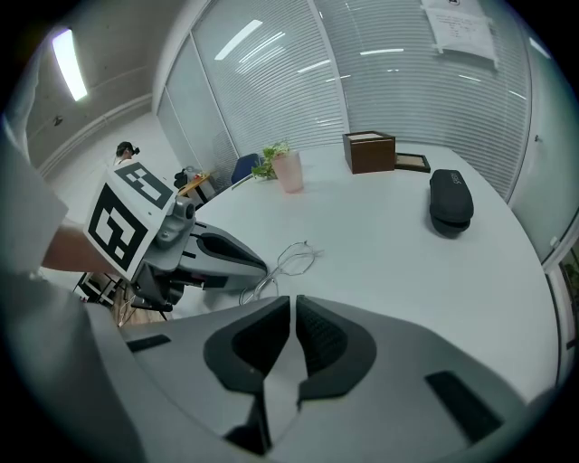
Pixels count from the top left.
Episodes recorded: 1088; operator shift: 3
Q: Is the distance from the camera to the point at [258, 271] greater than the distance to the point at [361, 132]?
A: no
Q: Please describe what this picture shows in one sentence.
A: A wide-angle view from a gripper shows a white table holding a potted plant, a brown box, a black case and a white cable, with another gripper bearing black-and-white markers on the left and glass partitions with blinds behind.
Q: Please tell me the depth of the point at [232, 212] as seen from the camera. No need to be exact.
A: Its depth is about 40 cm.
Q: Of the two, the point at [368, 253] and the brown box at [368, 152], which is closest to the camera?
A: Should be the point at [368, 253].
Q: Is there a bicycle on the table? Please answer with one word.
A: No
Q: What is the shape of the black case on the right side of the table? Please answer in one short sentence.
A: The black case is elongated with rounded ends.
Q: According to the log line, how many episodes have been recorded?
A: 1088 episodes
